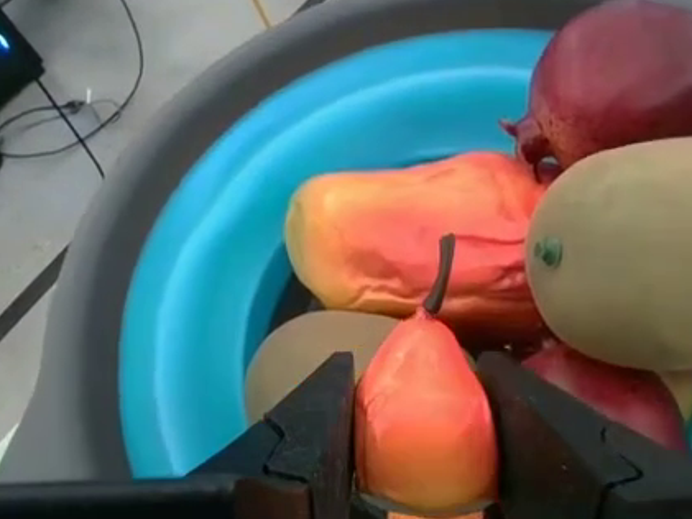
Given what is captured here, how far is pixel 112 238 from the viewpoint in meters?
0.145

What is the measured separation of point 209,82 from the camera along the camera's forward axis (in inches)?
6.66

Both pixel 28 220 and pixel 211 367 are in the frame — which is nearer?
pixel 211 367

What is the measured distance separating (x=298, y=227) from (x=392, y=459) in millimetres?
100

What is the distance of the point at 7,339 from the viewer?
4.933 ft

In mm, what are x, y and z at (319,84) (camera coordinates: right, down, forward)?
(-9, -60, 184)

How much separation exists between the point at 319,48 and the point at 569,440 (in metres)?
0.151

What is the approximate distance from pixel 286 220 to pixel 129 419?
0.079 m

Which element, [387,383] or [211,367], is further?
[211,367]

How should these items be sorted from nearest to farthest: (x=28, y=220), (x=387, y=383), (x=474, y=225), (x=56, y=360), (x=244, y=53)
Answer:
(x=387, y=383) → (x=56, y=360) → (x=474, y=225) → (x=244, y=53) → (x=28, y=220)

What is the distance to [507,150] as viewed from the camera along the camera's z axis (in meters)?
0.179

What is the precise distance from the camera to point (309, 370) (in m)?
0.145

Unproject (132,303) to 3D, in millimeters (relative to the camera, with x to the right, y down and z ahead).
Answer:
(-59, 12, 148)

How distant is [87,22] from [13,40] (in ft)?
1.139

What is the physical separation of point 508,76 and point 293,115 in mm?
73

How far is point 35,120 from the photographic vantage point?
1.987 metres

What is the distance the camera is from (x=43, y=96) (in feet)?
6.742

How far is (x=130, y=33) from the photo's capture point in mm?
2161

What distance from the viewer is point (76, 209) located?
1713 millimetres

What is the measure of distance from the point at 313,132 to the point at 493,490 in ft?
0.438

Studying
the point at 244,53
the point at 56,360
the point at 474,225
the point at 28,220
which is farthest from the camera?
the point at 28,220

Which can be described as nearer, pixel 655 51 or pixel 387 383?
pixel 387 383

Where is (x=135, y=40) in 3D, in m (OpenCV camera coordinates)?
(-0.818, -0.855, 2.128)
